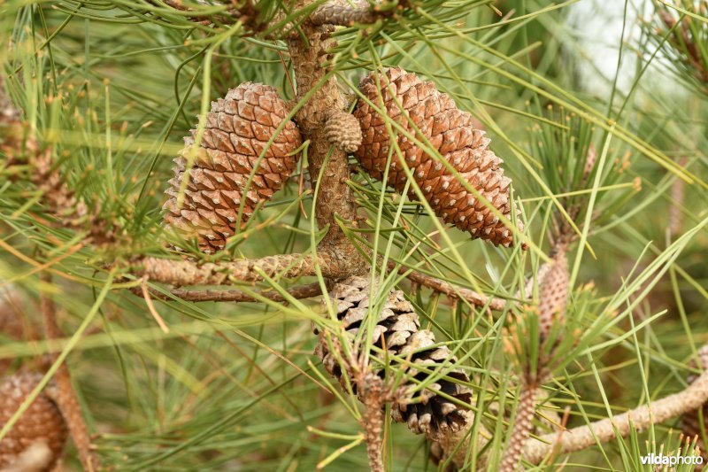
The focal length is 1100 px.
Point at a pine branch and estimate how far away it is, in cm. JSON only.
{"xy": [248, 267], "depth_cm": 48.7}
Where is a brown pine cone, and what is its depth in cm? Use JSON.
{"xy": [446, 142], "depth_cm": 51.0}
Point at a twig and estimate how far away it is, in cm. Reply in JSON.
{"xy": [233, 294], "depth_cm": 52.2}
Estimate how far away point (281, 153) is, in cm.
49.9
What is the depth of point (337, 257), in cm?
52.5
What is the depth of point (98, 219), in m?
0.43
